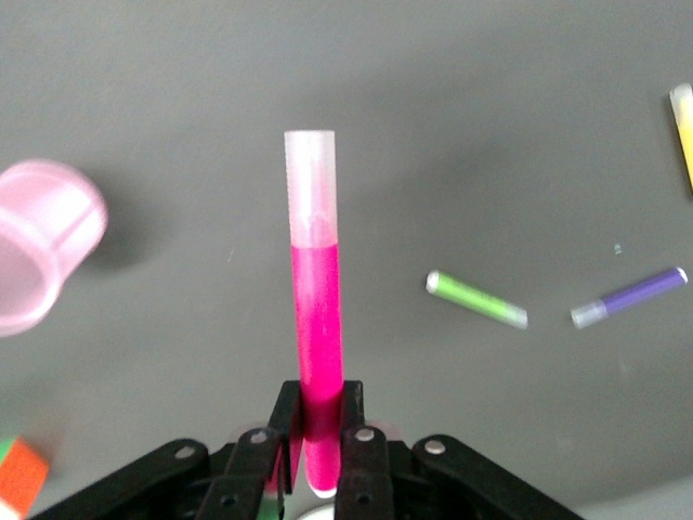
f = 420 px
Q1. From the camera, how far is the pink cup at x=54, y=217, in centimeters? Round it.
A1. 29cm

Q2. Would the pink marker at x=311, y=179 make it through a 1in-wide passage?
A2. yes

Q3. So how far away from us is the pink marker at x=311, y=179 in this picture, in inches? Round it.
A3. 5in

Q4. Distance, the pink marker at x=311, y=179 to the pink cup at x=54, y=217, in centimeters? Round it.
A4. 26cm

